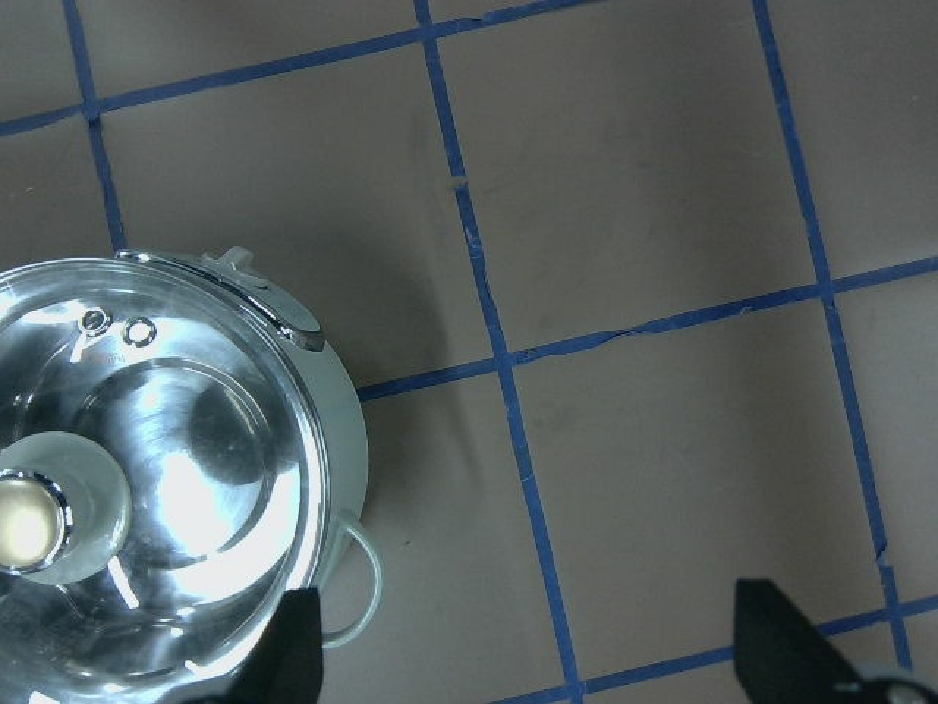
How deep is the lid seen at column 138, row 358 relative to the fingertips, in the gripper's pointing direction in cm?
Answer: Approx. 24.3 centimetres
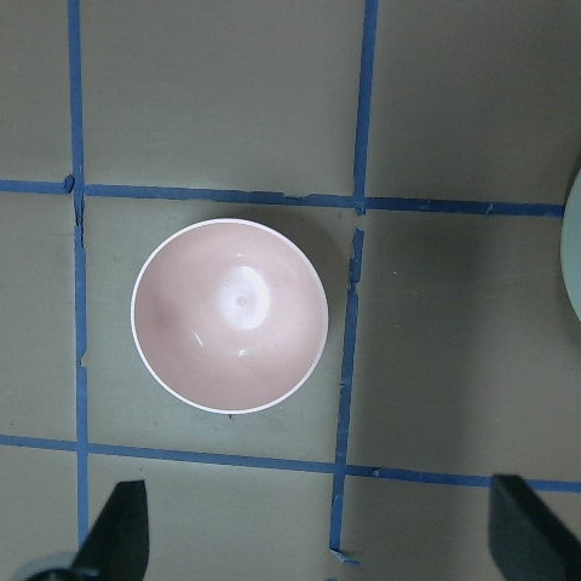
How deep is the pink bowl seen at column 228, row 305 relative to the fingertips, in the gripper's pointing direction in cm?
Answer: Approx. 32.1 centimetres
